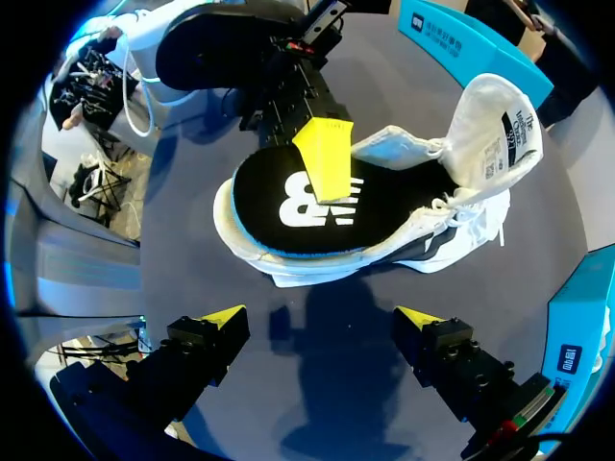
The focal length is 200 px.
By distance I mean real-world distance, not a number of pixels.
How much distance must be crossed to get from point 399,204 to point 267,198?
0.233ft

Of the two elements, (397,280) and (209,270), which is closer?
(397,280)

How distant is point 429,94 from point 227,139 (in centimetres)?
34.3

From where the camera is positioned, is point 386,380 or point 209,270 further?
point 209,270

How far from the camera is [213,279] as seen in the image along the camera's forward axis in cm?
21.2

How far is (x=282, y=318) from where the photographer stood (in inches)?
7.76

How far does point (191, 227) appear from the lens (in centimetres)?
23.0

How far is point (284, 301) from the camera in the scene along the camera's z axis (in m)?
0.201

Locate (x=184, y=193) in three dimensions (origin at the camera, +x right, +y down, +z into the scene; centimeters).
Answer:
(-20.2, -6.3, 24.4)

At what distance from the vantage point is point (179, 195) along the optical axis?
0.802 ft

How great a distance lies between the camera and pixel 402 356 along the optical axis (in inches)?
6.94

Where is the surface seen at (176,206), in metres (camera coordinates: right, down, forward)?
(-0.214, -0.045, 0.241)

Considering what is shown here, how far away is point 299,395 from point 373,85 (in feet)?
1.475

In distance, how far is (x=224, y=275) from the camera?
21.2 cm

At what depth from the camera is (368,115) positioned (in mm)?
243

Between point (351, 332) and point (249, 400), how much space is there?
6.26 inches

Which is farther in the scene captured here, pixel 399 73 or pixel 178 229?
pixel 399 73

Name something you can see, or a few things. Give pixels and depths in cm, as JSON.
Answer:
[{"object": "shoe", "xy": [385, 240], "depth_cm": 10.1}]
